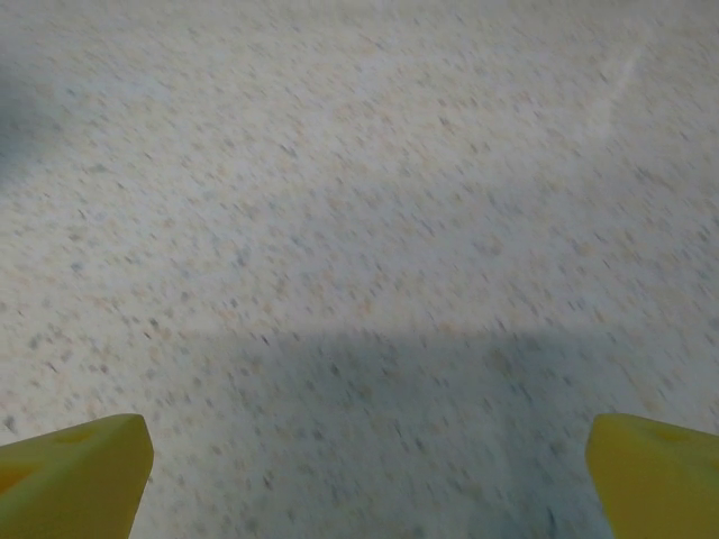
Prompt: Would you say the spot at pixel (474, 313) lies more than 30 centimeters from where the camera is? Return a boolean.
Response: false

Prompt: Tell me the distance from the viewpoint to the spot at pixel (533, 480).
Response: roughly 14.5 centimeters

Prompt: How far is the spot at pixel (539, 115) from me, looking through this camera?
Response: roughly 24.0 centimeters

Prompt: The spot at pixel (484, 345) — depth?
Response: roughly 17.1 centimeters

